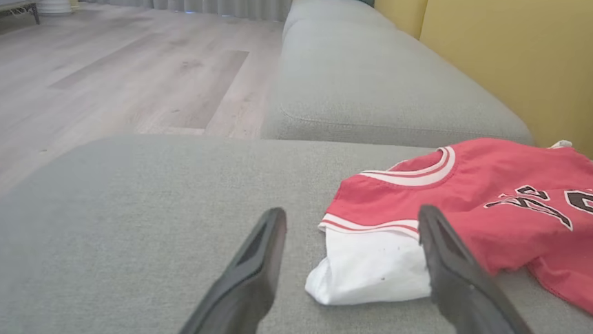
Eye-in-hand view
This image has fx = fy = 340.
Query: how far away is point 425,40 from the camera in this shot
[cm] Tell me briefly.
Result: Roughly 142.9cm from the viewpoint.
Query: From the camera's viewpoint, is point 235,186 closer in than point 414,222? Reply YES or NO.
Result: NO
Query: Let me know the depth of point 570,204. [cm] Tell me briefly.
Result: Maybe 25.1cm.
